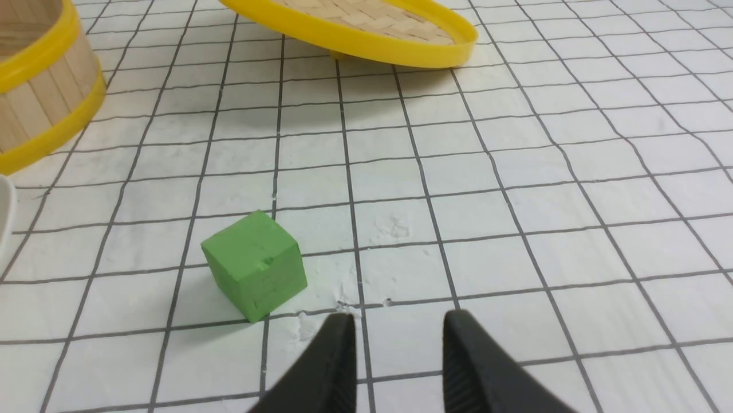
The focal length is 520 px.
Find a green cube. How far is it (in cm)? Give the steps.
Pixel: (250, 251)
Endpoints: (231, 226), (284, 302)
Apparent size = sqrt((284 - 231)^2 + (302 - 226)^2) = 93 px
Actual size ≈ 4.6 cm
Distance = focal length * actual size / apparent size = 520 * 4.6 / 93 = 25.7 cm
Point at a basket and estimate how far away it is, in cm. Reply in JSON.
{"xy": [52, 79], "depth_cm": 35.8}
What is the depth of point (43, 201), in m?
0.328
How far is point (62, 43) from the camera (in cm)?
36.2
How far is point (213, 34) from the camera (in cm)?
50.1
